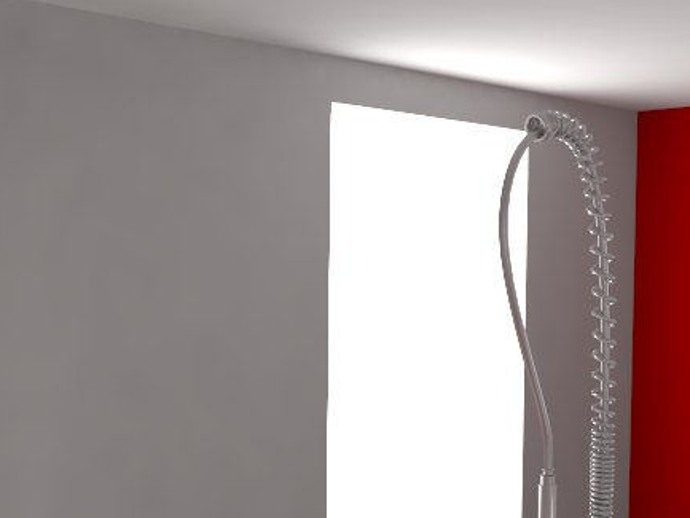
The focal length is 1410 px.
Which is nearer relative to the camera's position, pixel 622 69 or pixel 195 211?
pixel 195 211

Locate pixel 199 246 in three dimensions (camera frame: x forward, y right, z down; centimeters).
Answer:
(583, -58, -5)

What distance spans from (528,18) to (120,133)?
5.30 ft

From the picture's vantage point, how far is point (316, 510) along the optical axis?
6.21m

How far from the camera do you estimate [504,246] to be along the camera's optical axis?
1799mm

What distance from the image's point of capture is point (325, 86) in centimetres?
628

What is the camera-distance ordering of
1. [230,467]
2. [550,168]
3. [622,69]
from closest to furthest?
[230,467] < [622,69] < [550,168]

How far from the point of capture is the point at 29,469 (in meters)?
5.31

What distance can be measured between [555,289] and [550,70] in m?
1.29

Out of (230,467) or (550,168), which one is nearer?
(230,467)

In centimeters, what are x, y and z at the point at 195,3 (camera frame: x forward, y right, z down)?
(531, -53, -92)

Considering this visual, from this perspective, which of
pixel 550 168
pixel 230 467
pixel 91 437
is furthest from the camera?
pixel 550 168

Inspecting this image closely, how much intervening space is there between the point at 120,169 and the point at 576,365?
2882 millimetres

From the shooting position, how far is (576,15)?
523 cm

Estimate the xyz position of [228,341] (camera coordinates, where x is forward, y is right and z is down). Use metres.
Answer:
(5.91, -0.48, 0.34)

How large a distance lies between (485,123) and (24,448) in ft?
9.25

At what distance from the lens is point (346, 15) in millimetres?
5402

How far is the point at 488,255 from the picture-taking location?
733 cm

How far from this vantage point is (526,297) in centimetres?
713

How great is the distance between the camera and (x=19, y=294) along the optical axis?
5.31 metres

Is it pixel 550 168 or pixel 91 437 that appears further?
pixel 550 168

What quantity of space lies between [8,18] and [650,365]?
3.94 m

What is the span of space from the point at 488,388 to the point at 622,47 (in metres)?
2.17
